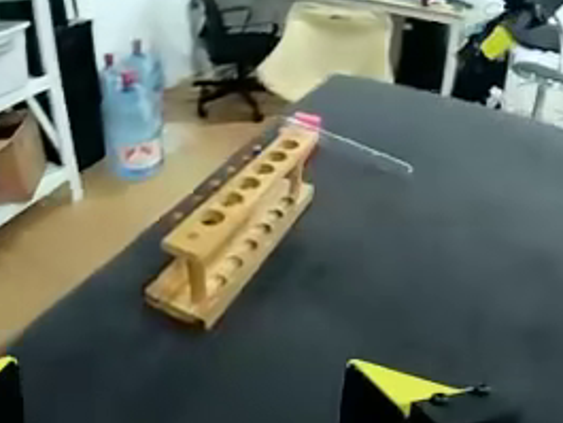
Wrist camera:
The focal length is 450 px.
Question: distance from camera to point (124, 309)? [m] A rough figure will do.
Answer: Point (124, 309) sits about 0.38m away.

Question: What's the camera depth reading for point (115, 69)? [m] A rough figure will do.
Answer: Maybe 2.05m.

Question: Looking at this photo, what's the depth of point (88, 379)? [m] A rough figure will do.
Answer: That's 0.31m.

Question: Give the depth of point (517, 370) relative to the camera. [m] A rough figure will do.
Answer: Roughly 0.34m from the viewpoint.

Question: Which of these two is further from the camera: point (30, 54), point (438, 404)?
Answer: Point (30, 54).

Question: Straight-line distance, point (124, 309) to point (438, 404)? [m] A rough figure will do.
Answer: About 0.35m, straight-line.

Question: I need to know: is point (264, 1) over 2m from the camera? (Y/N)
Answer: Y

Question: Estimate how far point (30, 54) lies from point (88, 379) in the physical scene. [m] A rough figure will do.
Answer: About 1.64m.

